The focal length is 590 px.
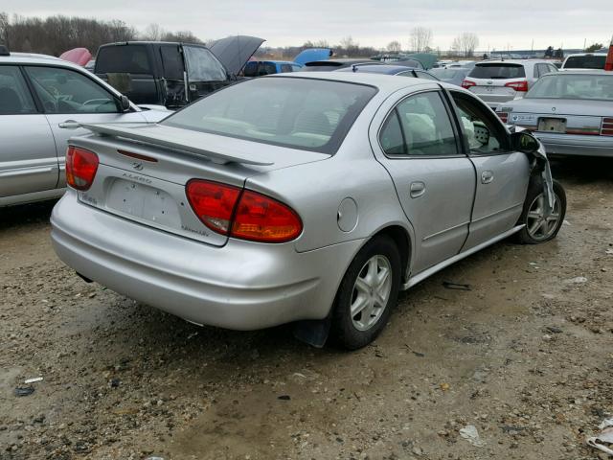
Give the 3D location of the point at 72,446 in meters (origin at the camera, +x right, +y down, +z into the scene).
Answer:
(-1.02, 0.94, 2.56)

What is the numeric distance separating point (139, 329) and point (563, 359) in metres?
2.52

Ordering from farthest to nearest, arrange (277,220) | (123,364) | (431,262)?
(431,262)
(123,364)
(277,220)

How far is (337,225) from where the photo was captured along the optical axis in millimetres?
2891

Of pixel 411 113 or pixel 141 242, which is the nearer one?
pixel 141 242

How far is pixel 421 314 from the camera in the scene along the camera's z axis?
3943mm

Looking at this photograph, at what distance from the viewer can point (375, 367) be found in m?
3.24

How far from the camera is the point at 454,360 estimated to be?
3346 mm

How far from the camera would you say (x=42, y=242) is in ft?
17.4

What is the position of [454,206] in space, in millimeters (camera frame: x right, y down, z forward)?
(970, -154, 3852)

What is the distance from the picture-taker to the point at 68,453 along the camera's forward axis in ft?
8.22

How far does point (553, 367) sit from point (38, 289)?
3.45m

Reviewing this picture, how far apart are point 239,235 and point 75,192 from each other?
1288 millimetres

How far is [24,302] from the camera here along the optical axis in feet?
13.1

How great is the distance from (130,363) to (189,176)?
117cm

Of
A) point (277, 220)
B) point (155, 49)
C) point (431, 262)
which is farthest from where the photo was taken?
point (155, 49)

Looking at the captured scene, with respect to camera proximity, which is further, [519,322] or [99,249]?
[519,322]

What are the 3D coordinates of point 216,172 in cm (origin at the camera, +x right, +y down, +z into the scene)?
(-41, -26, 267)

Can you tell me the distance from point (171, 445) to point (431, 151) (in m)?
2.32

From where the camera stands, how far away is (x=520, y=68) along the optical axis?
1312 centimetres

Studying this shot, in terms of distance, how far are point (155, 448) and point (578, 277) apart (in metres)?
3.60

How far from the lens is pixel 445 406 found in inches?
114

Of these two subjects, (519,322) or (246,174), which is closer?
(246,174)
